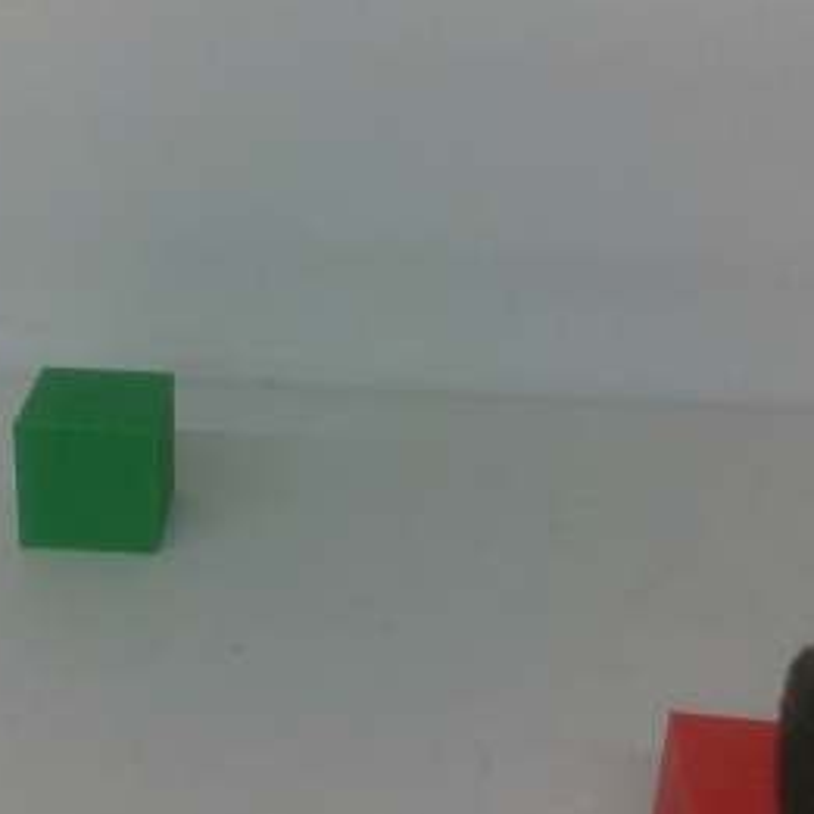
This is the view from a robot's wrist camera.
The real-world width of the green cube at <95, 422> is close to 5.6 cm.
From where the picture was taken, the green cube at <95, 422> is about 50.2 cm away.
